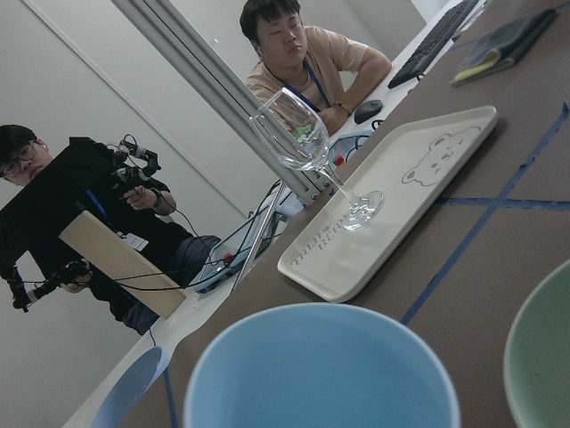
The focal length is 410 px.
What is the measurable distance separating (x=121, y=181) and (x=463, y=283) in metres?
1.26

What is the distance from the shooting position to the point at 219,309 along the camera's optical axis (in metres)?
0.69

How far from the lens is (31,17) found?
2201 millimetres

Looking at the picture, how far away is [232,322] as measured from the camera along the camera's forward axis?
62.0 cm

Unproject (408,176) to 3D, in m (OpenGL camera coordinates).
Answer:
(0.161, 0.052, -0.544)

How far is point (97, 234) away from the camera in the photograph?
119.0 cm

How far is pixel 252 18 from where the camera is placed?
4.528ft

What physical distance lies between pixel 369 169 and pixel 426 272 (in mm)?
302

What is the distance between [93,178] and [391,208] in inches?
37.16

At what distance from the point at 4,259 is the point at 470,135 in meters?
1.18

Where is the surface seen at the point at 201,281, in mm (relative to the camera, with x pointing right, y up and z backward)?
(-224, -173, -1106)

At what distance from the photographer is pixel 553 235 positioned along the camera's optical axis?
1.011 ft

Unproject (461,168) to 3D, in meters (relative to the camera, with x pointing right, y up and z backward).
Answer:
(0.199, 0.055, -0.468)

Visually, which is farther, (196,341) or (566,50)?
(196,341)

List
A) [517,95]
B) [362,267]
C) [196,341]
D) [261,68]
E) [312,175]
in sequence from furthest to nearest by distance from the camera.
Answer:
[261,68] → [312,175] → [196,341] → [517,95] → [362,267]

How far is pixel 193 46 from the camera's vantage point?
638 mm

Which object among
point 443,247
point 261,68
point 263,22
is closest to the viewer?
point 443,247

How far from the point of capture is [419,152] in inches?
22.64

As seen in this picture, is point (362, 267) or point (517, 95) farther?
point (517, 95)

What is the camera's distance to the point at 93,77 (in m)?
2.33

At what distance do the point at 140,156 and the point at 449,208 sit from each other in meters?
1.09

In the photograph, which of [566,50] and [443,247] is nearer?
[443,247]

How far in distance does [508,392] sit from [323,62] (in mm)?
1496
